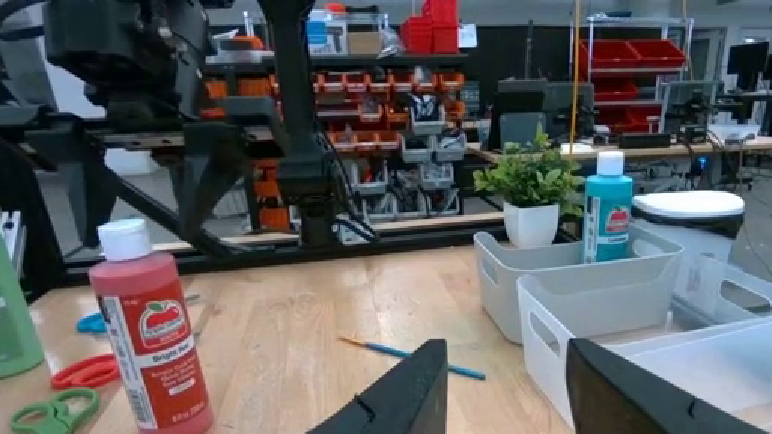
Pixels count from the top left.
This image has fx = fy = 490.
How far off is the blue bottle from the hand's fingertips?
[1] 15.7 centimetres
[2] 44.8 centimetres
[3] 26.5 centimetres

[2]

The white cap seen at 122,234, relative to the gripper: left side or right side?
[1] right
[2] left

[2]

Would the hand remain short of the white cap seen at 122,234 following a 9 centimetres forward move along its axis?
[1] No
[2] Yes

[2]

